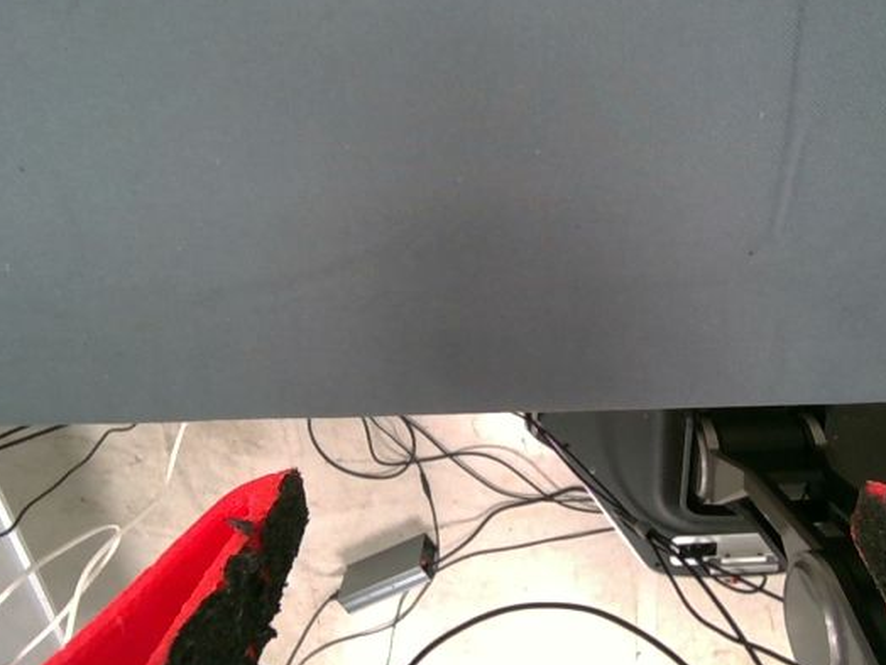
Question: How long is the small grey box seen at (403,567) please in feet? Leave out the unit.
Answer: 0.8

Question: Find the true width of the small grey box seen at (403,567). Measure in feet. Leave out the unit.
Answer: 0.3

